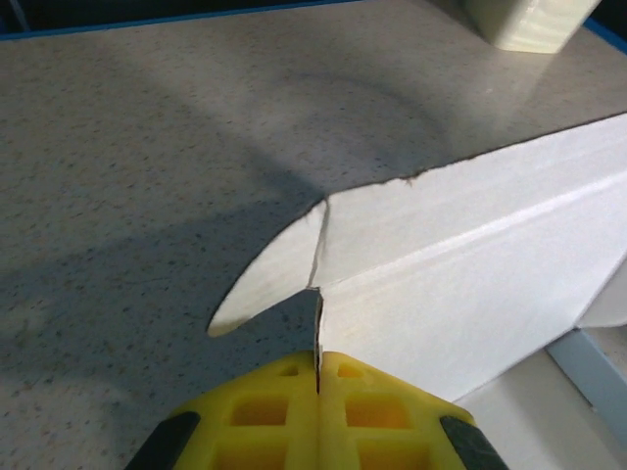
the point at (201, 226) camera depth: 27.0 cm
depth at the point at (486, 80): 45.0 cm
the point at (50, 321) vs the point at (382, 55) closest: the point at (50, 321)
